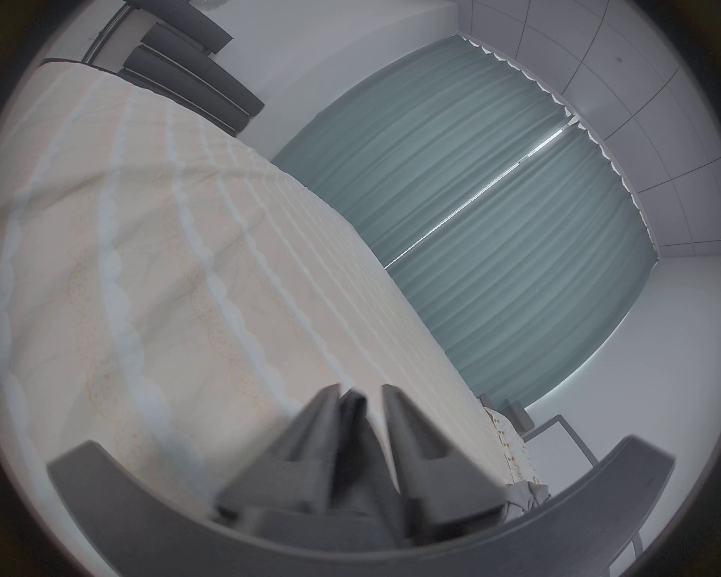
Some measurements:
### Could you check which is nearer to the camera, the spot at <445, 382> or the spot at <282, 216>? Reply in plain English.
Closer: the spot at <282, 216>

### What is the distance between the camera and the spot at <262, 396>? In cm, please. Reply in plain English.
10.8 cm, roughly.

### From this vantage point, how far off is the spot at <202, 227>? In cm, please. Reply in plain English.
Looks like 14.7 cm.

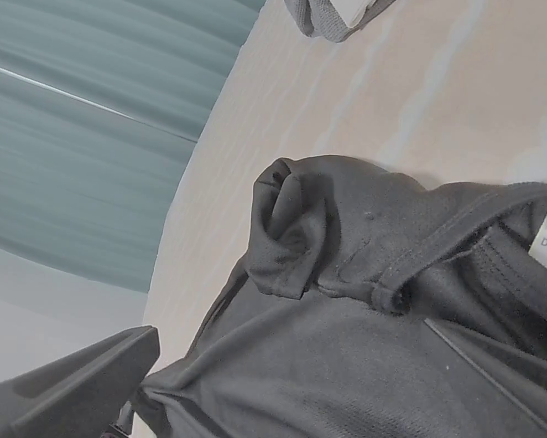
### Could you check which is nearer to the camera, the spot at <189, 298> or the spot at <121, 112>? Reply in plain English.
Closer: the spot at <189, 298>

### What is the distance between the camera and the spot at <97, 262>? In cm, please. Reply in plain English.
216.6 cm, roughly.

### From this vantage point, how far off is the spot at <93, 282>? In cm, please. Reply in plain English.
Looks like 228.4 cm.

